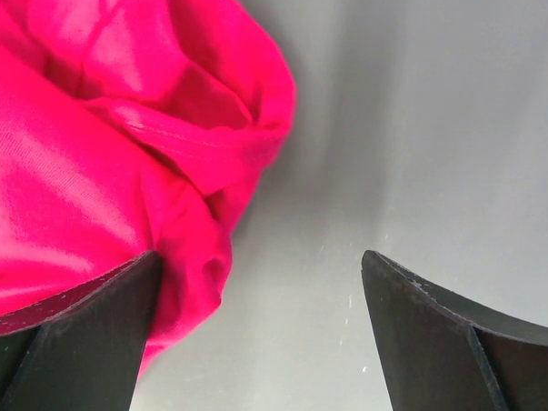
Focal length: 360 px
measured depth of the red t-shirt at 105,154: 12.8 centimetres
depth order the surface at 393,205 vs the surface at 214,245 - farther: the surface at 393,205
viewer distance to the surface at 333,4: 13.3 centimetres
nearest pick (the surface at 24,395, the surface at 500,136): the surface at 24,395
